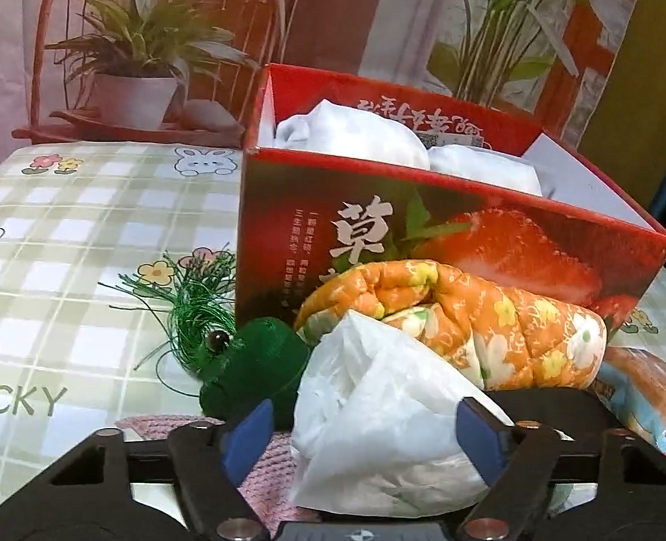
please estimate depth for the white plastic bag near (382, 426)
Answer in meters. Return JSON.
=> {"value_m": 0.125}
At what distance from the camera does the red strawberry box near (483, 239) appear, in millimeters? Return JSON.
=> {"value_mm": 220}
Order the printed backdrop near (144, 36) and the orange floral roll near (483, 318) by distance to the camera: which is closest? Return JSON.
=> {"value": "orange floral roll"}
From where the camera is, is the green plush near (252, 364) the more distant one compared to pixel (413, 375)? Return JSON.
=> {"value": true}
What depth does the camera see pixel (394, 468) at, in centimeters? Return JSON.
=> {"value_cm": 12.6}
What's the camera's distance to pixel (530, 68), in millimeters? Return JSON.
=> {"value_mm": 535}
